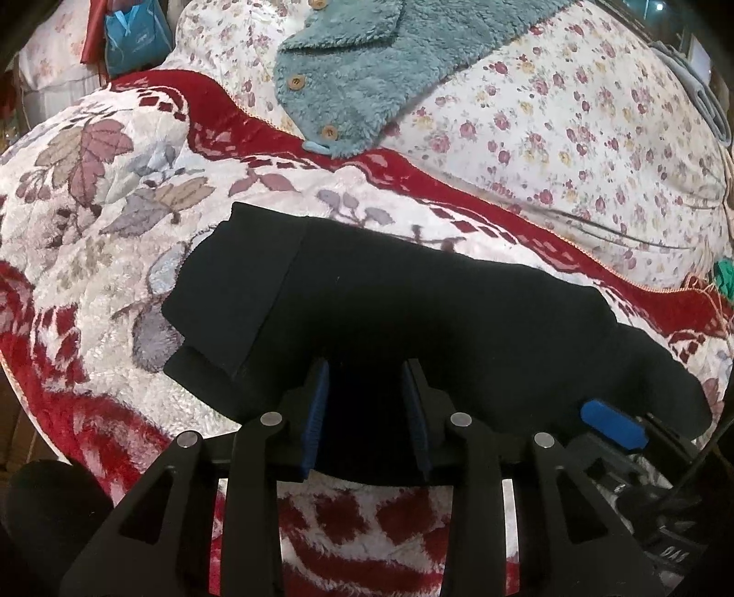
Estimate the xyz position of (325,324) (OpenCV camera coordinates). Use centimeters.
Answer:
(-1.8, 1.1, 13.3)

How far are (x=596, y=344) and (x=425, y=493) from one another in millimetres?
163

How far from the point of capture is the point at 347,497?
0.110 meters

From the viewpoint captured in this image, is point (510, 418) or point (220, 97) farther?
point (220, 97)

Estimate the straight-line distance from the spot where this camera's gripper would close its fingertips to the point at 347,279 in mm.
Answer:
48

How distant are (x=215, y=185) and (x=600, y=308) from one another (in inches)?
15.01

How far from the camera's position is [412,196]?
304 millimetres

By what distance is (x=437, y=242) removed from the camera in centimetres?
23.8

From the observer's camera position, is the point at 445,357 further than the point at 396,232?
No

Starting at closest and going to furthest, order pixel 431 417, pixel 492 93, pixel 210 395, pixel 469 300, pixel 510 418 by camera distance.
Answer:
pixel 431 417, pixel 210 395, pixel 510 418, pixel 469 300, pixel 492 93

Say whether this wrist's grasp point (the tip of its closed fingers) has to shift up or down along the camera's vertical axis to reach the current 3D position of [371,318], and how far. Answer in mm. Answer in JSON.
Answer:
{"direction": "up", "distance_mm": 26}

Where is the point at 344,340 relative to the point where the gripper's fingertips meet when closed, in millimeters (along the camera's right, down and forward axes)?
(-9, -15, 3)

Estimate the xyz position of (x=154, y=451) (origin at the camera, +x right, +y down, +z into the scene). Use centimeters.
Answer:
(-10.3, 7.5, 9.6)

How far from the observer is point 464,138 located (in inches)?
13.78

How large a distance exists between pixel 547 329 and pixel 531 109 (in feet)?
1.266

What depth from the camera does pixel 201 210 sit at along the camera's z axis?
0.216m

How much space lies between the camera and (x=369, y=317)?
14.0 cm

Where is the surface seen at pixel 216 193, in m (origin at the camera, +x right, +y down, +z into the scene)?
(-0.146, -0.106, 0.239)

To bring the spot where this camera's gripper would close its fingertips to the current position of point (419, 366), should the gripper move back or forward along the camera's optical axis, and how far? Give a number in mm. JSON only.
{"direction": "back", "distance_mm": 21}

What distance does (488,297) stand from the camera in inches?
6.31

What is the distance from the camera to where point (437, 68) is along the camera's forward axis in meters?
0.300

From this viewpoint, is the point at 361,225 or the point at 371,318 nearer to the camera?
the point at 371,318

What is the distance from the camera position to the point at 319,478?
0.377ft

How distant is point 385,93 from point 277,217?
30.4 centimetres

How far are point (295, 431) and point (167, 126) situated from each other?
16.59 inches

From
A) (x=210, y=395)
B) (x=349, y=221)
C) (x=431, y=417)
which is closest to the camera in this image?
(x=431, y=417)

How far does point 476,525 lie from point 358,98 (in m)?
0.446
